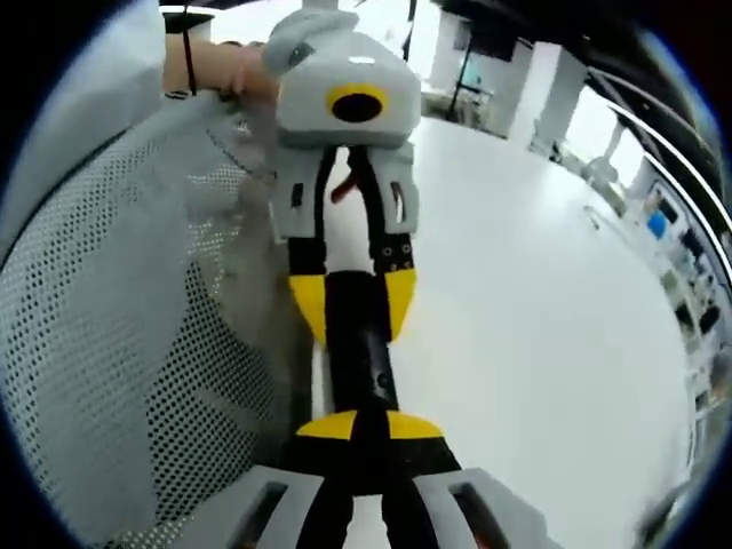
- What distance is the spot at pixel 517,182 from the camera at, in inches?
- around 15.5 inches
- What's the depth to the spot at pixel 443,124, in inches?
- around 23.3 inches
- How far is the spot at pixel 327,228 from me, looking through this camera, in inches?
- around 8.5 inches
